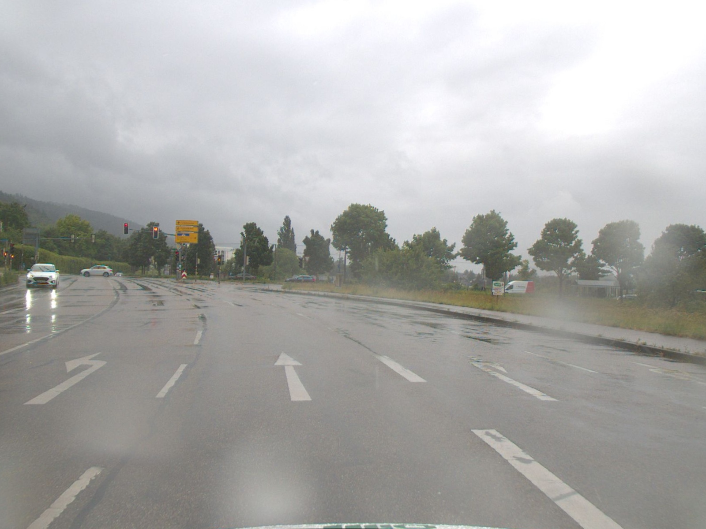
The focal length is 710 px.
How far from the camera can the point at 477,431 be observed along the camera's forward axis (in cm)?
722

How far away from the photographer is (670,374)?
41.6ft

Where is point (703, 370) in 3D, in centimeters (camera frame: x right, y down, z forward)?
(671, 194, 1377)

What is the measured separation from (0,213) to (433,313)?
36.6 m

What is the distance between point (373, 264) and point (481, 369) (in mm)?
60942

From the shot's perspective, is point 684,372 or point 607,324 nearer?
point 684,372

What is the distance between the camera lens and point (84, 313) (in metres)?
25.1

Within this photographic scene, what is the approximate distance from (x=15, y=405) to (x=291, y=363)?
193 inches

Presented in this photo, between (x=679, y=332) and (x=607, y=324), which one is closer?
(x=679, y=332)

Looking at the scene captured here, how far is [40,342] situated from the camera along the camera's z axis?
15157mm

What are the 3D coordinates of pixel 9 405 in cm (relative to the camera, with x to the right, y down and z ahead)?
(-407, 159, 839)

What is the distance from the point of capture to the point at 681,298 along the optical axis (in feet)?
201

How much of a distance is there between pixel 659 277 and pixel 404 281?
77.1 feet

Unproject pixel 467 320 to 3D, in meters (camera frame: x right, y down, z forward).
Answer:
(4.36, 2.04, 27.27)

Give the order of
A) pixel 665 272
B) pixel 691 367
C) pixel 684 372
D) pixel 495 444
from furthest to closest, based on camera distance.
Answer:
pixel 665 272 → pixel 691 367 → pixel 684 372 → pixel 495 444

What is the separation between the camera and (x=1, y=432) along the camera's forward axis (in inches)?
276

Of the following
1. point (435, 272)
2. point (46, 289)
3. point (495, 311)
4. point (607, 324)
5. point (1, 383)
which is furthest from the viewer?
point (435, 272)

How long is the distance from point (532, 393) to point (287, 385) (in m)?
3.38

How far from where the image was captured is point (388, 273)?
236 feet

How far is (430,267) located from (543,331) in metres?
53.1

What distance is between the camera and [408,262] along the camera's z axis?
73.5m

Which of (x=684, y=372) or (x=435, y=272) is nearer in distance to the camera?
(x=684, y=372)

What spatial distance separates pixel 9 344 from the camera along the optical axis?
48.4 ft
